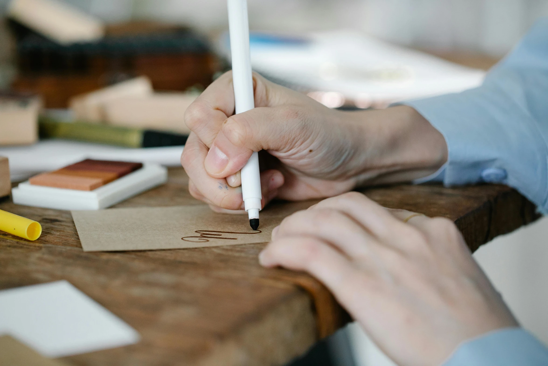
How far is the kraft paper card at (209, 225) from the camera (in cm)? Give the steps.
Edges: (71, 213), (315, 202)
True size ≈ 12.5 cm
Apparent size = √((315 - 71)² + (213 - 202)²) = 244 px
Focal length ≈ 1210 px
Depth = focal length × true size / apparent size = 1210 × 12.5 / 244 = 62.0 cm
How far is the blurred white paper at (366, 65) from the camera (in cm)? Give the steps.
Edges: (251, 65), (484, 76)
True size ≈ 28.1 cm
Apparent size = √((484 - 251)² + (76 - 65)²) = 233 px
Depth = focal length × true size / apparent size = 1210 × 28.1 / 233 = 145.9 cm
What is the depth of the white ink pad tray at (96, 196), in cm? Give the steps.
Edges: (13, 202), (166, 178)
True size ≈ 8.4 cm
Apparent size = √((166 - 13)² + (202 - 178)²) = 155 px
Depth = focal length × true size / apparent size = 1210 × 8.4 / 155 = 65.6 cm
